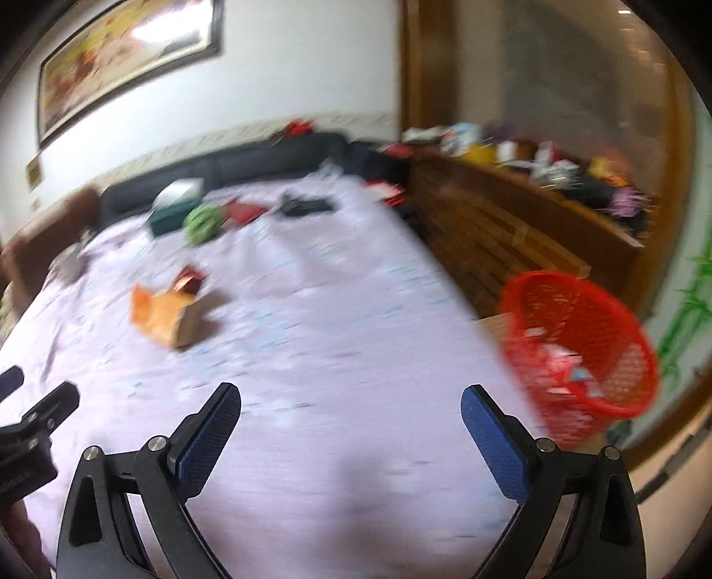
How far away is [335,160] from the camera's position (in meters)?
1.353

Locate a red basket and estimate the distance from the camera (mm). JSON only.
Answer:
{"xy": [578, 348], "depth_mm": 273}

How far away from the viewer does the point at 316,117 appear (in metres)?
1.425

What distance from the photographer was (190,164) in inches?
50.01

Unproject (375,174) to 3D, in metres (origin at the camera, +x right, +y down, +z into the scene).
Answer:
(0.123, -0.666, 1.255)

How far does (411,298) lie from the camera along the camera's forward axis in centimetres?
28.7

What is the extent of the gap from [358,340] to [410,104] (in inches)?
60.47

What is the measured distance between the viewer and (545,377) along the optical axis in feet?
0.537

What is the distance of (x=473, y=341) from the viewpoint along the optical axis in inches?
9.42

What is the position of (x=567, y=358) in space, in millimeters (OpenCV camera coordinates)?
(263, 61, 250)

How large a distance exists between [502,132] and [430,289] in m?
0.738

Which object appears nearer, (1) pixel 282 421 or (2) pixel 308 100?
(1) pixel 282 421

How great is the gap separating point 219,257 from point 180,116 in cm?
171.0

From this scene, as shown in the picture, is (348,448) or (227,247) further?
(227,247)

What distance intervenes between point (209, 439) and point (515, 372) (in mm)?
239

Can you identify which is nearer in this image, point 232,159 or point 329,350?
point 329,350

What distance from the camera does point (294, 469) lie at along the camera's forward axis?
0.156 metres

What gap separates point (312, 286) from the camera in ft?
1.041
